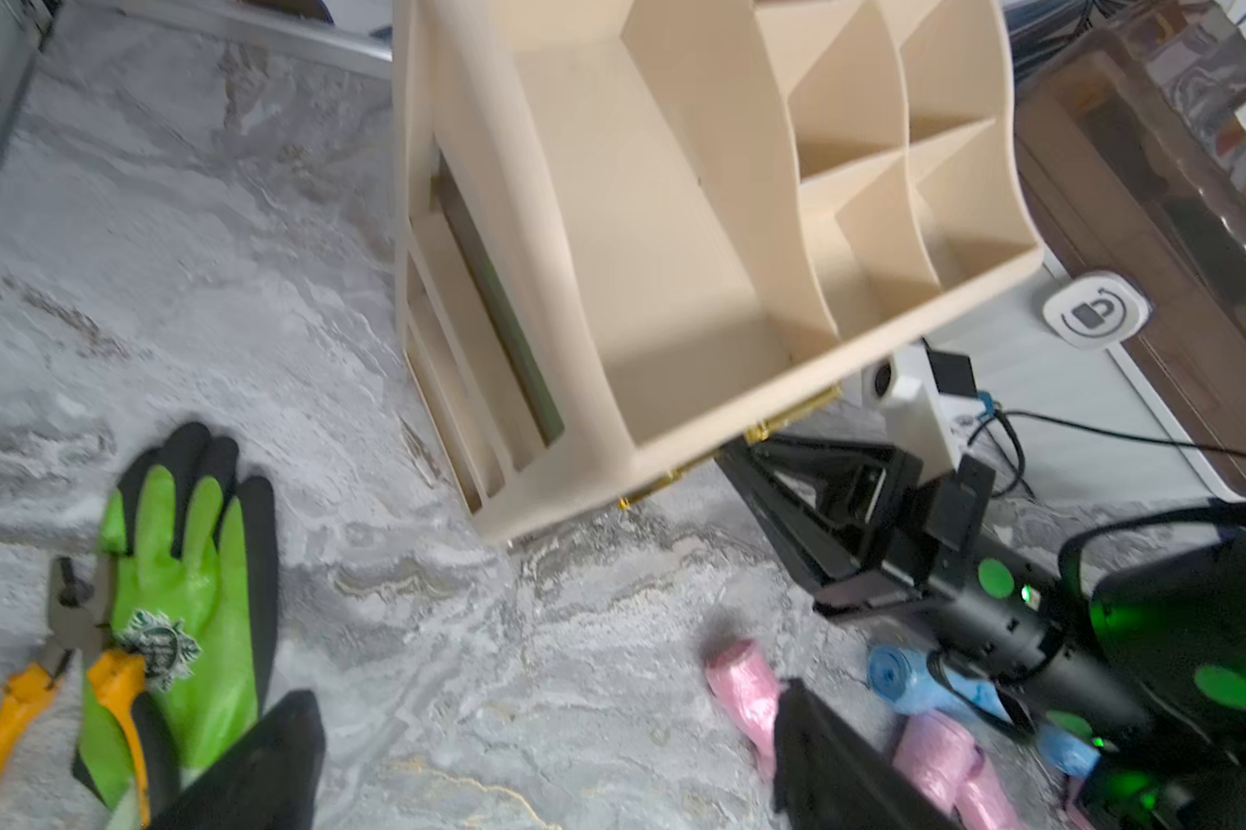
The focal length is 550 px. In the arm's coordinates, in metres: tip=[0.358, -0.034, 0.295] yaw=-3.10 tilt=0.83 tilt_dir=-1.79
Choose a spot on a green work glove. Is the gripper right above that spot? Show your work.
Green work glove: pixel (190, 535)
Where the gripper would land: (435, 642)
Gap right in the picture ≈ -0.144 m
Gap up in the picture ≈ 0.057 m
Picture right, in the arm's axes = (cos(yaw), sin(yaw)) = (cos(-3.10), sin(-3.10)) = (-0.999, -0.042)
Picture up, in the arm's axes = (-sin(yaw), cos(yaw)) = (0.042, -0.999)
Move = gap right × picture right + gap up × picture up = -0.144 × (-0.999, -0.042) + 0.057 × (0.042, -0.999) = (0.146, -0.051) m
Target = tip + move = (0.358, -0.034) + (0.146, -0.051) = (0.504, -0.085) m
Length of the move = √(0.146² + (-0.051)²) = 0.155 m
Lined up (within 0.02 m)? 0.155 ≥ 0.02, so no
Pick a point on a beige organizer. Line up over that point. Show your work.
Beige organizer: pixel (709, 183)
Where the gripper would land: (435, 642)
Gap right in the picture ≈ 0.069 m
Gap up in the picture ≈ 0.153 m
Picture right, in the arm's axes = (cos(yaw), sin(yaw)) = (cos(-3.10), sin(-3.10)) = (-0.999, -0.042)
Picture up, in the arm's axes = (-sin(yaw), cos(yaw)) = (0.042, -0.999)
Move = gap right × picture right + gap up × picture up = 0.069 × (-0.999, -0.042) + 0.153 × (0.042, -0.999) = (-0.063, -0.156) m
Target = tip + move = (0.358, -0.034) + (-0.063, -0.156) = (0.295, -0.190) m
Length of the move = √((-0.063)² + (-0.156)²) = 0.168 m
Already lined up (within 0.02 m)? 0.168 ≥ 0.02, so no
